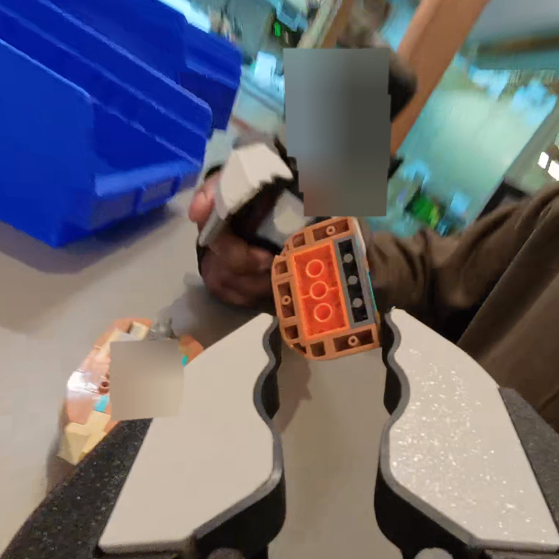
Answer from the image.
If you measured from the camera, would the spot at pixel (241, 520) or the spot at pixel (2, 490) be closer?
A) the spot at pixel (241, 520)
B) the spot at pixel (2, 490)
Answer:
A
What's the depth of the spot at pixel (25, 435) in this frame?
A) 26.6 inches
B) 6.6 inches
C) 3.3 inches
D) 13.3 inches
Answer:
B
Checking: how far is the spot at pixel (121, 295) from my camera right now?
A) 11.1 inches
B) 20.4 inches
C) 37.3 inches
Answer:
A
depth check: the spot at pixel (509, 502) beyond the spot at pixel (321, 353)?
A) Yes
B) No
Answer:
B
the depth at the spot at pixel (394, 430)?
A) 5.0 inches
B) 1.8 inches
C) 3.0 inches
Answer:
C
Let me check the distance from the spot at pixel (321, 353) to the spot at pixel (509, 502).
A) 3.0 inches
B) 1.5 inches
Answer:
A
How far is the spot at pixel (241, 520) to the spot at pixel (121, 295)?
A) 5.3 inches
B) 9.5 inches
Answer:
B
